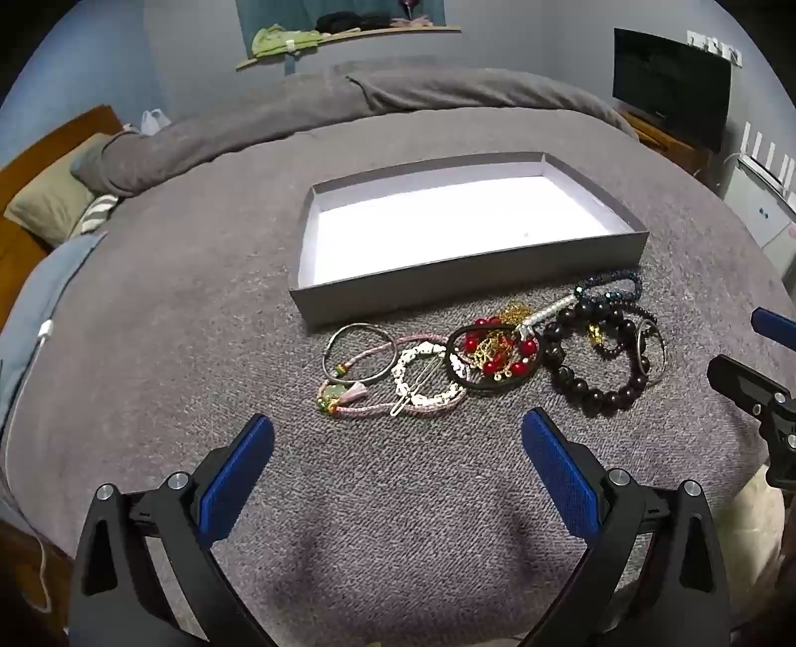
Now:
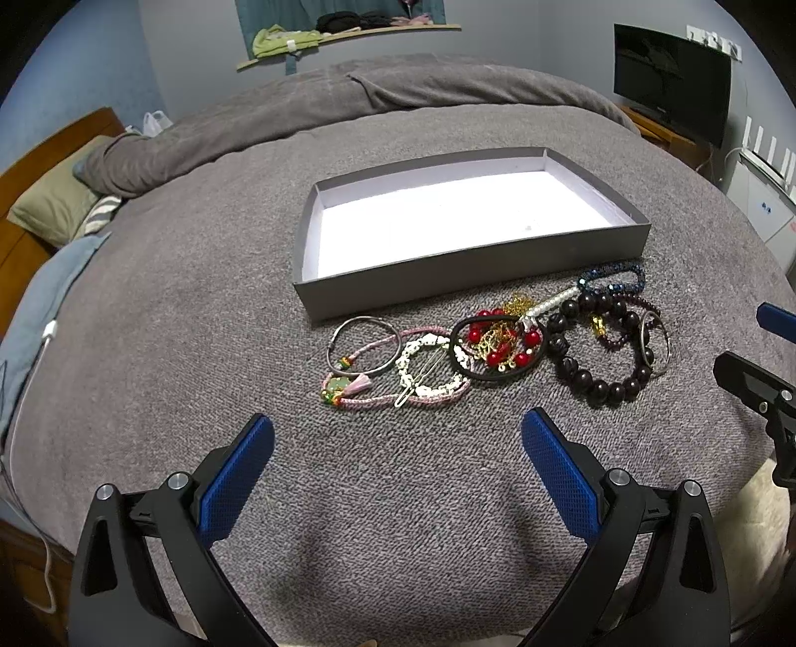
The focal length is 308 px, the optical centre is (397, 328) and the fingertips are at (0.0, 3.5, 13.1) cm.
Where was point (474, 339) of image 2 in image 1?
[471, 347]
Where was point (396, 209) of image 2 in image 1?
[395, 216]
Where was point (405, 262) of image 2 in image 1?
[401, 269]
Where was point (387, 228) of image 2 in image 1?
[387, 236]
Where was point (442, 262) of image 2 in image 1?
[438, 269]
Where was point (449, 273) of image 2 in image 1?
[446, 281]
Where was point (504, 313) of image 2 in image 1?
[500, 321]
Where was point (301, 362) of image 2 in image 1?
[297, 369]
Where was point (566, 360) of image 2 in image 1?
[562, 369]
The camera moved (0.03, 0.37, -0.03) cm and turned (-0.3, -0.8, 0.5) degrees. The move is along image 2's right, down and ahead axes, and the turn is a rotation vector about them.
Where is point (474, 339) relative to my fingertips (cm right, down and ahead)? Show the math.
In image 1: (471, 347)
Lens distortion: small
Without the rotation = (471, 347) rotated by (0.3, 0.8, -0.5) degrees = (476, 345)
Parallax in y = 345 - 339 = 6 px, too small to triangulate
Depth ≈ 17.7 cm
Right of the camera = (x - centre x) · depth / focal length = (474 - 397) · 17.7 / 308 = 4.4 cm
Down from the camera = (y - centre y) · depth / focal length = (339 - 328) · 17.7 / 308 = 0.6 cm
From the fingertips = (right, down, depth) - fingertips = (4.4, 0.6, 17.7) - (0.0, 3.5, 13.1) = (4.4, -2.9, 4.6) cm
Between the fingers? no
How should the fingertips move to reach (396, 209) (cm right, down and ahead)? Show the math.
In image 1: (395, 216)
Lens distortion: small
Without the rotation = (395, 216) rotated by (0.3, 0.8, -0.5) degrees = (398, 214)
Parallax in y = 214 - 209 = 5 px, too small to triangulate
Depth ≈ 30.4 cm
Right of the camera ≈ -0.2 cm
Down from the camera ≈ -12.5 cm
From the fingertips = (right, down, depth) - fingertips = (-0.2, -12.5, 30.4) - (0.0, 3.5, 13.1) = (-0.2, -16.0, 17.3) cm
Between the fingers? no
